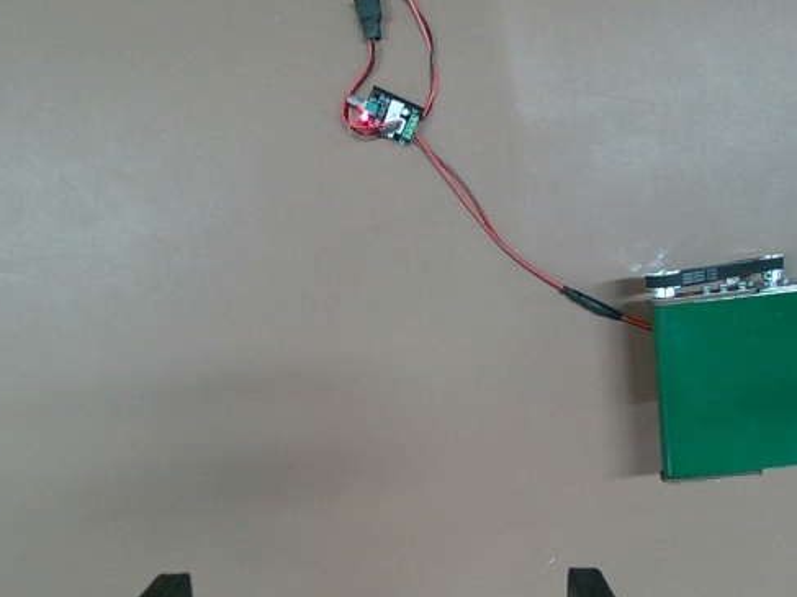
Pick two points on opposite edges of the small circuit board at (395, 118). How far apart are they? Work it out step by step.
Actual size ≈ 4.8 cm
Edge pixels: (366, 105), (416, 128)
Size in pixels = √((416 - 366)² + (128 - 105)²) = 55 px
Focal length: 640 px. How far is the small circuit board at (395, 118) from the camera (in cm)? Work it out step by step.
Distance = focal length × actual size / size in pixels = 640 × 4.8 / 55 = 55.9 cm
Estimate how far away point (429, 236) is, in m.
0.577
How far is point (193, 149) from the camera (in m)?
0.571
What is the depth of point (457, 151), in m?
0.563
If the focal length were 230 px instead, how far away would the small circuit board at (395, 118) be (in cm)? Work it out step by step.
Distance = focal length × actual size / size in pixels = 230 × 4.8 / 55 = 20.1 cm
